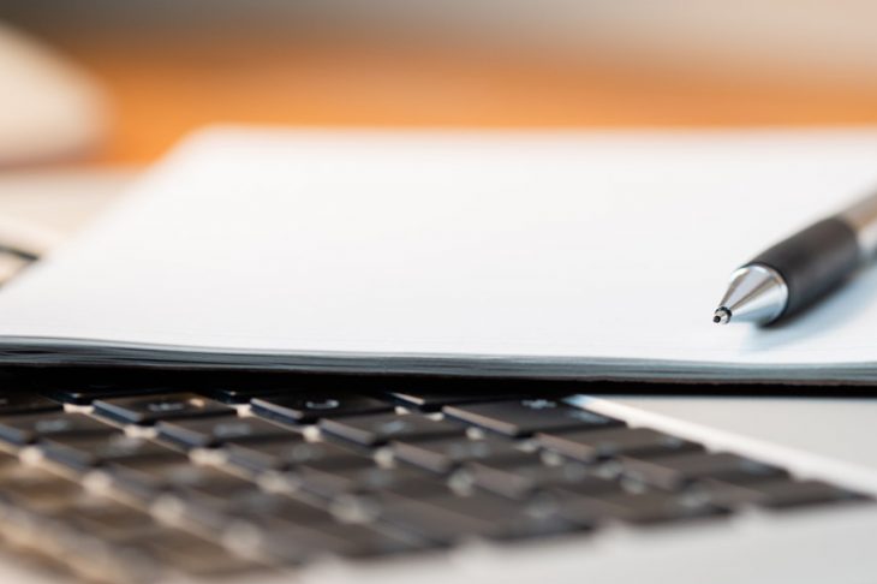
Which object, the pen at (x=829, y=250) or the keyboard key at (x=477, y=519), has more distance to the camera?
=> the pen
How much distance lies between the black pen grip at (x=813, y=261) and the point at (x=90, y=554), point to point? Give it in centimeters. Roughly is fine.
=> about 16 centimeters
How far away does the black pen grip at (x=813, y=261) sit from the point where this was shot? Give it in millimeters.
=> about 369 millimeters
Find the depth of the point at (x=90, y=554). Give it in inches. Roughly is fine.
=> about 11 inches
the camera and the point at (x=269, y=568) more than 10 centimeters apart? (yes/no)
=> yes
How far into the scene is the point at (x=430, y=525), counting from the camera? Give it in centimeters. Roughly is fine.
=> about 28 centimeters
